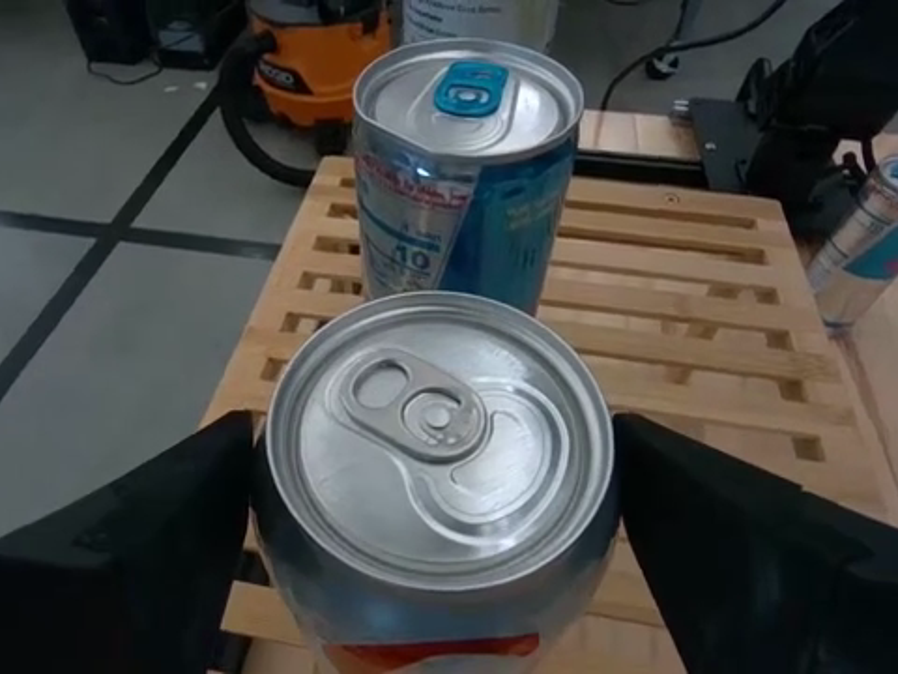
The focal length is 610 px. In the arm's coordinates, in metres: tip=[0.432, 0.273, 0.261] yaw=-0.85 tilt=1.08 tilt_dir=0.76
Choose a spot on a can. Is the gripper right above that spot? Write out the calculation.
Can: at (436, 487)
Going straight down, the gripper lands at: (449, 448)
Error right in the picture ≈ -0.003 m
Error up in the picture ≈ -0.015 m
Picture right, in the arm's axes = (cos(yaw), sin(yaw)) = (cos(-0.85), sin(-0.85)) = (0.660, -0.751)
Picture up, in the arm's axes = (-sin(yaw), cos(yaw)) = (0.751, 0.660)
Move = error right × picture right + error up × picture up = -0.003 × (0.660, -0.751) + (-0.015) × (0.751, 0.660) = (-0.013, -0.008) m
Target = tip + move = (0.432, 0.273) + (-0.013, -0.008) = (0.419, 0.265) m
Distance to move = √((-0.013)² + (-0.008)²) = 0.015 m
Lined up (within 0.02 m)? 0.015 < 0.02, so yes
